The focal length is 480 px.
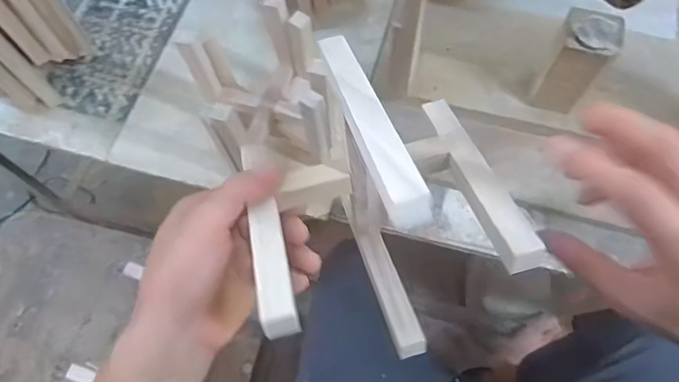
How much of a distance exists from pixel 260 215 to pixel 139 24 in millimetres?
558

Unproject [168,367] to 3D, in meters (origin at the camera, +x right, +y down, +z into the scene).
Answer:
(-0.103, 0.107, 0.289)

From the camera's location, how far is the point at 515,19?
65.7 centimetres

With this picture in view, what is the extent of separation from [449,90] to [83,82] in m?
0.51

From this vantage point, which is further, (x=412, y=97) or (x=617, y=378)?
(x=412, y=97)

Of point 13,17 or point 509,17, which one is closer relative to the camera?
point 13,17

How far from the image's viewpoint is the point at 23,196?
132.6cm

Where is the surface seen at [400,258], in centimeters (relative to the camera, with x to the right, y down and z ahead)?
(14.9, 16.7, 117.5)

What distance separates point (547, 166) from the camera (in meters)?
0.59

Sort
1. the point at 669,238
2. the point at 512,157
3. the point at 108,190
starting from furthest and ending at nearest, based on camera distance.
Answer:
the point at 108,190 > the point at 512,157 > the point at 669,238

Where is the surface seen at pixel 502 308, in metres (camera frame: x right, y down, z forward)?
(0.356, 0.258, 1.044)

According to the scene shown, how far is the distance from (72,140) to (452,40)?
53.4 cm

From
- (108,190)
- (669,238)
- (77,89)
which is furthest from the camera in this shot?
(108,190)

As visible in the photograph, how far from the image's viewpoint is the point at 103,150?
24.82 inches

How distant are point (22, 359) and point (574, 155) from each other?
868 millimetres

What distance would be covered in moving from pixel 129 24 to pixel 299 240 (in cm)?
57.4

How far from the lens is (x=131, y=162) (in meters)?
0.62

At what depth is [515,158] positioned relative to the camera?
23.80 inches

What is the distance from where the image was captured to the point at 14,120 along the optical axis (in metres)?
0.66

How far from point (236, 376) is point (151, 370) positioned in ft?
1.63

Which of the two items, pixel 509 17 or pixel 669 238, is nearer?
pixel 669 238

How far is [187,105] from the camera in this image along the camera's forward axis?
647 mm

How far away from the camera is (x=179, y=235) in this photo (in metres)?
0.29
